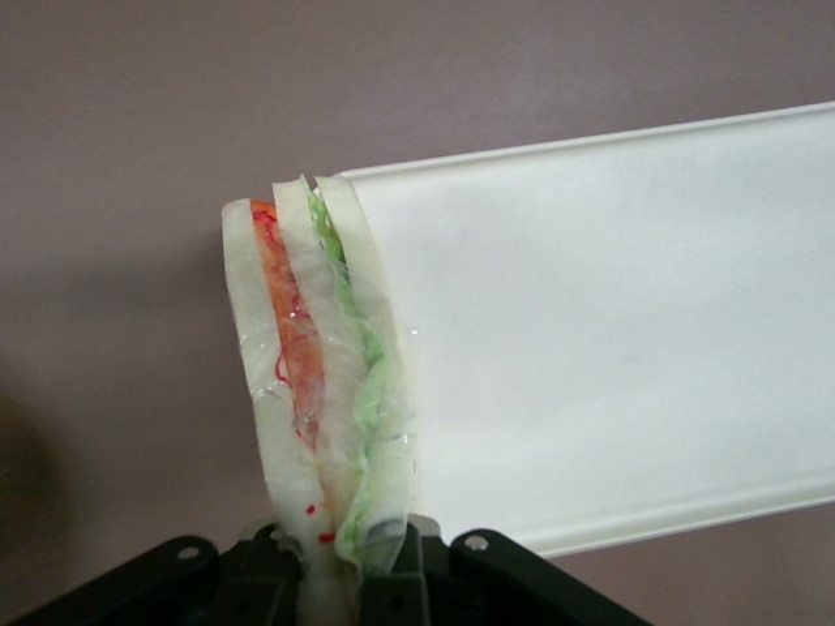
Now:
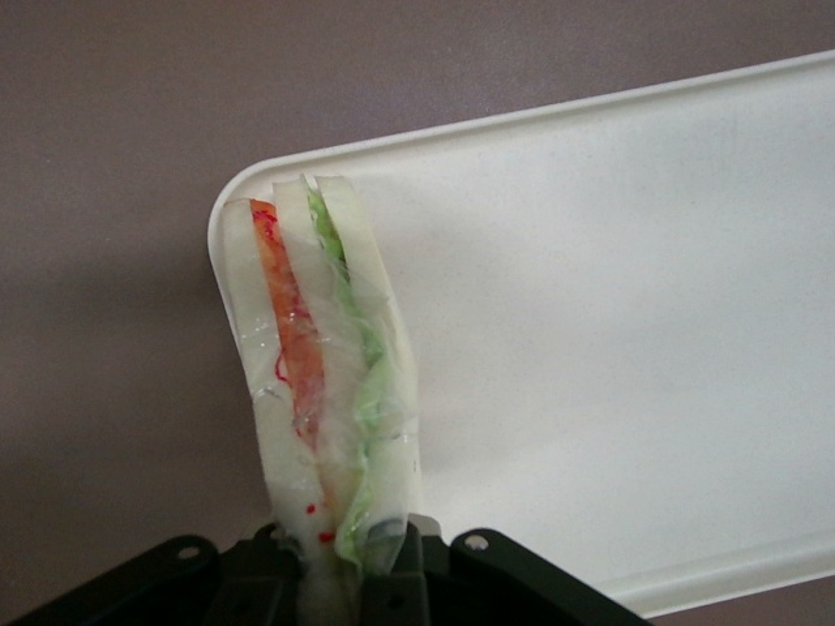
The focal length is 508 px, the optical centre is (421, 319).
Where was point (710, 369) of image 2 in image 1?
[670, 350]
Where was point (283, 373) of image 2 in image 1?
moved
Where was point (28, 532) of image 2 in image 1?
[135, 454]
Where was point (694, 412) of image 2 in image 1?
[657, 383]
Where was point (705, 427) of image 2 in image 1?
[665, 395]
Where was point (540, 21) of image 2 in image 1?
[552, 80]
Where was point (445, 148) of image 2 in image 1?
[476, 170]
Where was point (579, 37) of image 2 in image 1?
[580, 92]
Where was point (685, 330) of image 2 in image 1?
[652, 318]
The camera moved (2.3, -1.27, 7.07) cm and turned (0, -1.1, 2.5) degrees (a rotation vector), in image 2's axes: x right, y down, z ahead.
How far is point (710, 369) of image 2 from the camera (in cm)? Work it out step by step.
Match in image 1: (670, 350)
Lens distortion: small
Corrected for the turn = (670, 350) rotated by (0, 1.1, -2.5) degrees = (683, 339)
Parallax in y = 339 - 369 = -30 px
Pixels from centre = 339 - 319 = 20 px
Depth = (focal length · move down - pixels from centre · move ahead) / parallax = (508 · (-1.27) - 20 · 7.07) / (-30) = (-645.16 - 141.4) / (-30) = -786.56 / (-30) = 26.2 cm
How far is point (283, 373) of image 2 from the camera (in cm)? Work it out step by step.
Match in image 1: it moved, so can't triangulate
Estimated depth ≈ 11.3 cm
